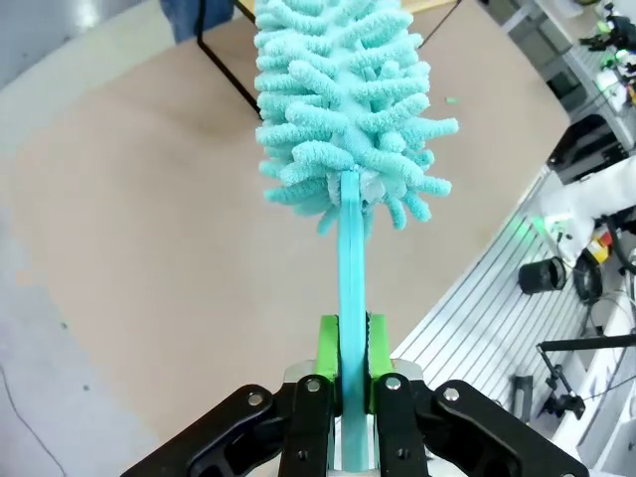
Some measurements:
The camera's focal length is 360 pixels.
[request] Let me know the depth of the spot at pixel [500, 81]. (in m) Round it. Digits only.
[reply] 0.74
[request] i need the depth for the fluffy teal duster near [343, 110]
(in m) Round it. Digits only.
[reply] 0.13
[request] Pick the farther one: the spot at pixel [379, 180] or the spot at pixel [437, 93].
[reply] spot at pixel [437, 93]
[request] From where this photo was taken, how far away is the spot at pixel [28, 198] (m)? Round it. Digits only.
[reply] 0.39
